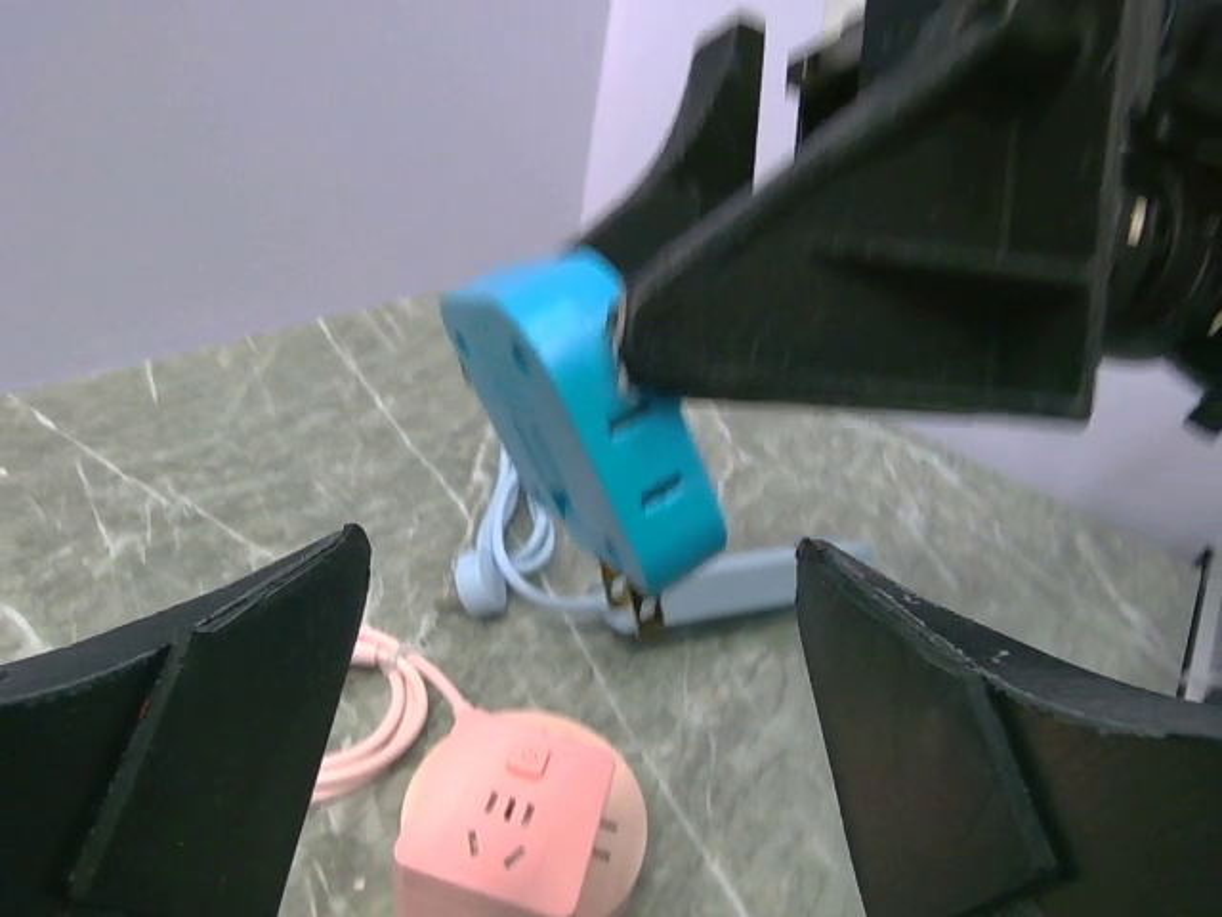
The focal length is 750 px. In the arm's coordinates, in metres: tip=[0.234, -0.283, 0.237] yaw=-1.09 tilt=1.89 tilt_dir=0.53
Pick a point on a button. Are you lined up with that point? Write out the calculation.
Button: at (527, 759)
Spot straight below the gripper: (578, 552)
Offset right in the image ≈ -0.002 m
Offset up in the image ≈ 0.046 m (measured parallel to the ground, though from here the point appears below the landing spot)
Image right, in the arm's axes = (cos(yaw), sin(yaw)) = (cos(-1.09), sin(-1.09)) = (0.462, -0.887)
Image up, in the arm's axes = (-sin(yaw), cos(yaw)) = (0.887, 0.462)
Move = offset right · image right + offset up · image up = -0.002 · (0.462, -0.887) + 0.046 · (0.887, 0.462) = (0.040, 0.023) m
New position = tip + move = (0.234, -0.283) + (0.040, 0.023) = (0.274, -0.260) m
Distance to move = √(0.040² + 0.023²) = 0.046 m
Lined up (within 0.02 m)? 0.046 ≥ 0.02, so no
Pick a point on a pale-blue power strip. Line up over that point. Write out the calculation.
Pale-blue power strip: at (604, 453)
Spot straight below the gripper: (578, 552)
Offset right in the image ≈ -0.001 m
Offset up in the image ≈ -0.025 m (measured parallel to the ground, though from here the point appears above the landing spot)
Image right, in the arm's axes = (cos(yaw), sin(yaw)) = (cos(-1.09), sin(-1.09)) = (0.462, -0.887)
Image up, in the arm's axes = (-sin(yaw), cos(yaw)) = (0.887, 0.462)
Move = offset right · image right + offset up · image up = -0.001 · (0.462, -0.887) + (-0.025) · (0.887, 0.462) = (-0.023, -0.011) m
New position = tip + move = (0.234, -0.283) + (-0.023, -0.011) = (0.211, -0.294) m
Distance to move = √((-0.023)² + (-0.011)²) = 0.025 m
Lined up already (within 0.02 m)? 0.025 ≥ 0.02, so no
